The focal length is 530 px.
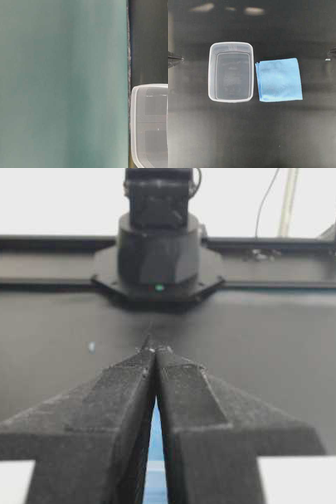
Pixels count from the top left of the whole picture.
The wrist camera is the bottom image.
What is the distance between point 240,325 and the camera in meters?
0.715

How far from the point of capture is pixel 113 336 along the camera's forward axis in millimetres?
681

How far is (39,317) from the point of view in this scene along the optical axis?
2.372ft

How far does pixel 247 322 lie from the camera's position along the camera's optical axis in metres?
0.723

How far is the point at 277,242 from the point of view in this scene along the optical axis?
943mm

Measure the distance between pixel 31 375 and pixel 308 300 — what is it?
42.0 centimetres

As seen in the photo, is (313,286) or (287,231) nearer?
(313,286)

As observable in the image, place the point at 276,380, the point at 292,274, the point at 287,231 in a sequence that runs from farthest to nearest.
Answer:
1. the point at 287,231
2. the point at 292,274
3. the point at 276,380

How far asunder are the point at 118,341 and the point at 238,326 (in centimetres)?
16.4

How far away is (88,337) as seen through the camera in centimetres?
67.8

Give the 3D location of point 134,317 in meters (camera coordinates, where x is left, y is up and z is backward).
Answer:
(0.046, 0.026, -0.728)

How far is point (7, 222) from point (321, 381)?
894 millimetres

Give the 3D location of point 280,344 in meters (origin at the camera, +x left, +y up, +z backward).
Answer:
(-0.143, -0.011, -0.673)

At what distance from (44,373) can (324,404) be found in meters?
0.315

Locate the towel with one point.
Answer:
[154, 474]

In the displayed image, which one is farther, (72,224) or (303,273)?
(72,224)

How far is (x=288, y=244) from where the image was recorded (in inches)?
37.09

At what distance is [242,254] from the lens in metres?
0.932
